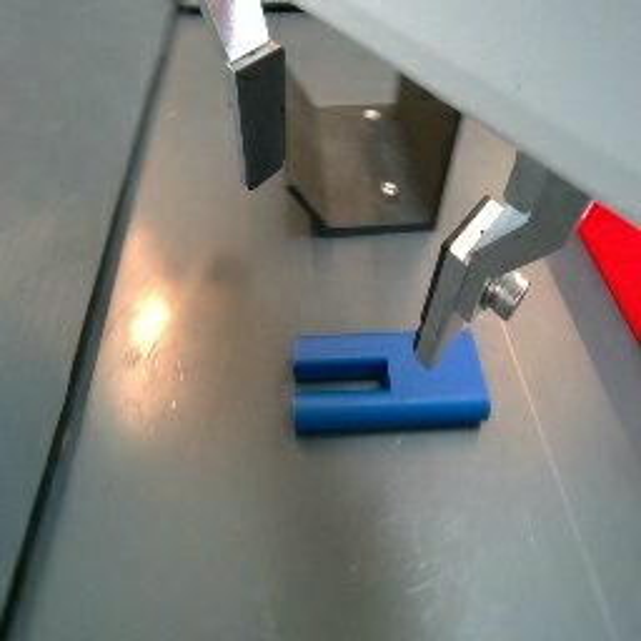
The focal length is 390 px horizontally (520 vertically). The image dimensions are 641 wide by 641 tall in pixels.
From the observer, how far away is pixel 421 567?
0.17 metres

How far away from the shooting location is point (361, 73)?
38.4cm

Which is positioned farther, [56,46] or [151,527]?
[56,46]

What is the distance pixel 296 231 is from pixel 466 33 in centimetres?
21.6

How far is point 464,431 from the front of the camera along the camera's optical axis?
206mm

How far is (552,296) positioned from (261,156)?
0.653ft

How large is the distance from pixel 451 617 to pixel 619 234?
0.21 m

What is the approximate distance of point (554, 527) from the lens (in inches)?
7.20

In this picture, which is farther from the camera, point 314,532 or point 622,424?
point 622,424

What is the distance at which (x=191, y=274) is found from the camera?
0.26 meters

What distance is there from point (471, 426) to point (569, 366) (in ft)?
0.23

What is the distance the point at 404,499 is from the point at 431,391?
0.04 meters

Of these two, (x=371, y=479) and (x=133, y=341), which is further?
(x=133, y=341)

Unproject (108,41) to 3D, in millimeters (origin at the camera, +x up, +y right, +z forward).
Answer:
(182, -176, 334)

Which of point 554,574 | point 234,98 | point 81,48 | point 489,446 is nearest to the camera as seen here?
point 234,98

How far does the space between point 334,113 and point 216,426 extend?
0.751 ft

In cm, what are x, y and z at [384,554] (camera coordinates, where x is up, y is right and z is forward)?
(-7.9, 3.2, 17.7)

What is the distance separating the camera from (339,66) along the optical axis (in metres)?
0.39

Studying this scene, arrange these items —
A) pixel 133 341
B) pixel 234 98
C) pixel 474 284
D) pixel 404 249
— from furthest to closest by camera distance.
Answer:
pixel 404 249, pixel 133 341, pixel 234 98, pixel 474 284

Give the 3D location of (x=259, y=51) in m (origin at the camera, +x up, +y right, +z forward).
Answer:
(0.076, -0.020, 0.146)

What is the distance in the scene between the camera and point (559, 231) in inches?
3.38

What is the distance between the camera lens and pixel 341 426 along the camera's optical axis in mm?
198

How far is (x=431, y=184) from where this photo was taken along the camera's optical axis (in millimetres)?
265
